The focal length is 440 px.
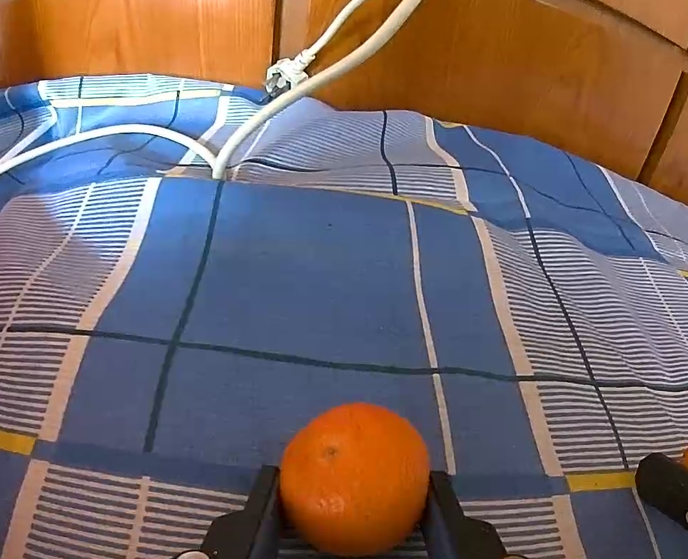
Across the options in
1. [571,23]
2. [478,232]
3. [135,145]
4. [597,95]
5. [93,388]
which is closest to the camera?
[93,388]

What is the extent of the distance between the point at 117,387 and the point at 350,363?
0.08 meters

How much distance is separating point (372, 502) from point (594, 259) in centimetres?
21.7

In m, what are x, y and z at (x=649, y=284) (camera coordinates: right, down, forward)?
(0.193, -0.006, 0.230)

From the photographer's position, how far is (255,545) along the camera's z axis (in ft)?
0.24

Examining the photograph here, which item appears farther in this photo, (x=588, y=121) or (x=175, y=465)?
(x=588, y=121)

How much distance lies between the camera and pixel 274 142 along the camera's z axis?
286 millimetres

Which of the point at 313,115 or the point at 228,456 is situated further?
the point at 313,115

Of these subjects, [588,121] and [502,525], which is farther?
[588,121]

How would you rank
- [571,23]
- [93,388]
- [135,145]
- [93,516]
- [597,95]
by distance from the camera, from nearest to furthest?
[93,516] → [93,388] → [135,145] → [571,23] → [597,95]

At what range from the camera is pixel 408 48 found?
1.078 ft

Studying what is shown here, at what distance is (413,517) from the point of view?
0.303 feet

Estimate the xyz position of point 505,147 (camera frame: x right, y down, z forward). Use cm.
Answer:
(12.7, -11.1, 32.5)

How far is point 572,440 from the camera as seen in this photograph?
139 mm

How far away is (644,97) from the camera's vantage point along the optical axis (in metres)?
0.34

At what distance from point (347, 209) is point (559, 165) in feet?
0.69

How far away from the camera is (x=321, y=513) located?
8.8 cm

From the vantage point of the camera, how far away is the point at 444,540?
3.04 inches

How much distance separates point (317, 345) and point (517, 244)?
135mm

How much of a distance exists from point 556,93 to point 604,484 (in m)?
0.35

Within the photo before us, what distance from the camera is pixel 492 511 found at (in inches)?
4.51

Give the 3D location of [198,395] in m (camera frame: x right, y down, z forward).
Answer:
(-0.048, 0.036, 0.133)

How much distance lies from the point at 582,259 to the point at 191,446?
0.23 metres
